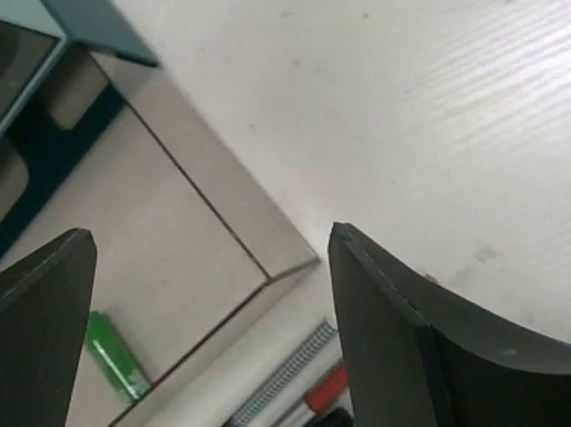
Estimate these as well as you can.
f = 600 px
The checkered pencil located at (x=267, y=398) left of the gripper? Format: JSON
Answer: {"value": false}
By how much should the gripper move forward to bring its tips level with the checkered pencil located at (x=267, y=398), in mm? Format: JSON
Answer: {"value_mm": 31}
